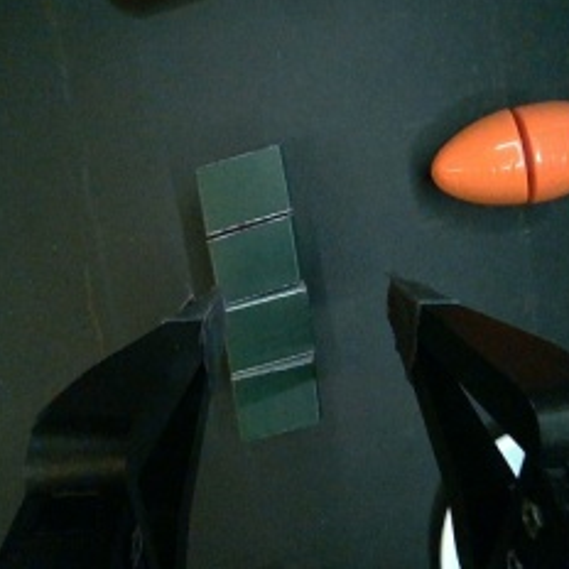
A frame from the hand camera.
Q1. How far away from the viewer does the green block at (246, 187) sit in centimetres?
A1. Depth: 15.6 cm.

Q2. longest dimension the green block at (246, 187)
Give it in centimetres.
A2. close to 3.3 cm

